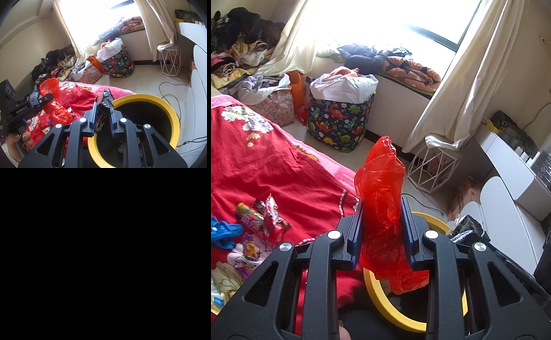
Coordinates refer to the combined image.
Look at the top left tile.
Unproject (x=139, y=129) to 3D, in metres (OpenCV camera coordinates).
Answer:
(0.037, 0.045, 0.065)

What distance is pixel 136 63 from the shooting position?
4.508 feet

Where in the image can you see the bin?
(168, 103)

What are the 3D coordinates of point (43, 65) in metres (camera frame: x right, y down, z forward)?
(-1.429, -0.463, 1.471)

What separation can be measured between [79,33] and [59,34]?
126.1cm

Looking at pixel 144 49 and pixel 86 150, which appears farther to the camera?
pixel 144 49

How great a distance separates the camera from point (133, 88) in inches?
40.43

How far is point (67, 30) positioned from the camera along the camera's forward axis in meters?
1.405

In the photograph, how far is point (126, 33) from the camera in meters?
1.083

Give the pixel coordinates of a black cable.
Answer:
[171,94]

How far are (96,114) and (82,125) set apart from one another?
2.7 cm

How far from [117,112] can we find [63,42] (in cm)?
291.9

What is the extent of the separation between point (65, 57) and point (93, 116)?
6.119 ft

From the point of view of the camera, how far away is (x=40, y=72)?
1.401 metres

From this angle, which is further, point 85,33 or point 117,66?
point 85,33

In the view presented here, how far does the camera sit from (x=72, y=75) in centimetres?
144.9

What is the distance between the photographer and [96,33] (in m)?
1.676

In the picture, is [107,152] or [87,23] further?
[87,23]

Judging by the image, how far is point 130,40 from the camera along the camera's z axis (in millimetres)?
1128

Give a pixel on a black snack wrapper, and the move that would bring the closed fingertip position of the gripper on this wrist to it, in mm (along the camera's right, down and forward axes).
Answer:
(104, 103), offset (1, -12, -24)
